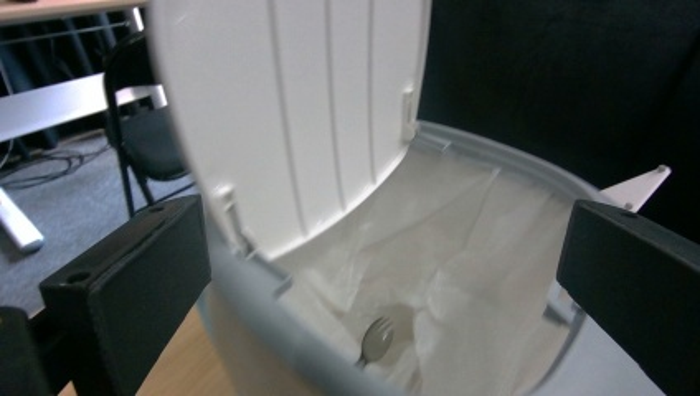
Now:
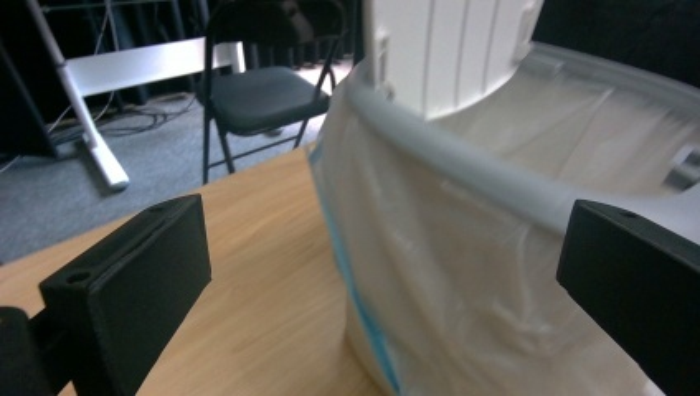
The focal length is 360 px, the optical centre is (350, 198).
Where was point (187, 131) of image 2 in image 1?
[109, 172]
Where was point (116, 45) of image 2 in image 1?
[8, 87]
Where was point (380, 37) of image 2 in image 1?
[221, 193]
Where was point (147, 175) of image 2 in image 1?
[66, 229]
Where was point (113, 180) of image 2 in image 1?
[23, 241]
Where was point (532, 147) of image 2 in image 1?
[437, 219]
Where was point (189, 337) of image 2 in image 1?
out of view
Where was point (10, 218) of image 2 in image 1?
out of view
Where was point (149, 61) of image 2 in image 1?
[51, 102]
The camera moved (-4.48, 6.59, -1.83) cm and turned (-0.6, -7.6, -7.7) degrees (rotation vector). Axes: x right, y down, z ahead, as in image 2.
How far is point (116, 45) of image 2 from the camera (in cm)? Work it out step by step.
Match in image 1: (8, 87)
Lens distortion: small
Without the rotation = (8, 87) rotated by (0.6, 7.6, 7.7) degrees = (104, 57)
Parallax in x = 104 - 116 = -12 px
Pixels from centre = 104 - 350 = -246 px
Depth = (focal length × move right - pixels from centre × move ahead) / parallax = (360 × (-4.48) - (-246) × (-1.83)) / (-12) = (-1612.8 - 450.18) / (-12) = -2062.98 / (-12) = 171.9 cm
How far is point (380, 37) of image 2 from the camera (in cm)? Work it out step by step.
Match in image 1: (221, 193)
Lens distortion: small
Without the rotation = (221, 193) rotated by (0.6, 7.6, 7.7) degrees = (275, 176)
Parallax in y = 176 - 37 = 139 px
Pixels from centre = 176 - 198 = -22 px
Depth = (focal length × move down - pixels from centre × move ahead) / parallax = (360 × 6.59 - (-22) × (-1.83)) / 139 = (2372.4 - 40.26) / 139 = 2332.14 / 139 = 16.8 cm
